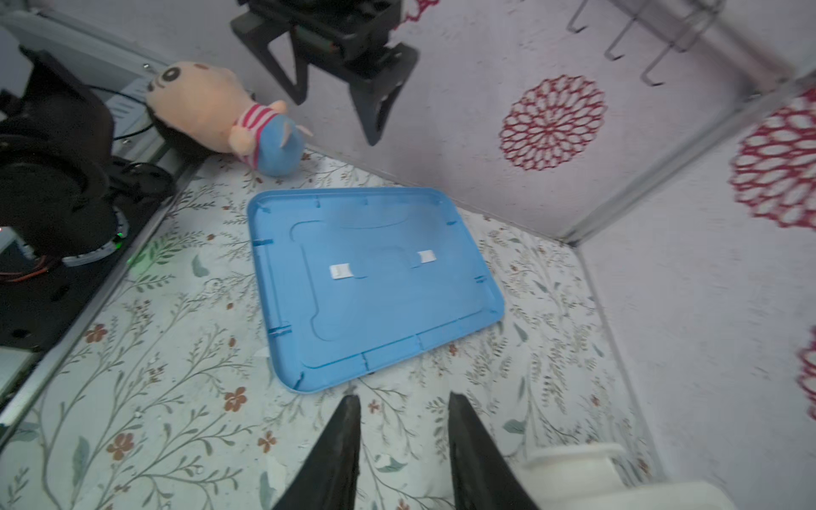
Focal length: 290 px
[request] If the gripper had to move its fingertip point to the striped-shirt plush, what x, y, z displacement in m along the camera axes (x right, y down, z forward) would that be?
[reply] (-0.211, -0.194, 0.236)
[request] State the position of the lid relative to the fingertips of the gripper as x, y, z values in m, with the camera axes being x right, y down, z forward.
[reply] (-0.043, -0.007, 0.282)
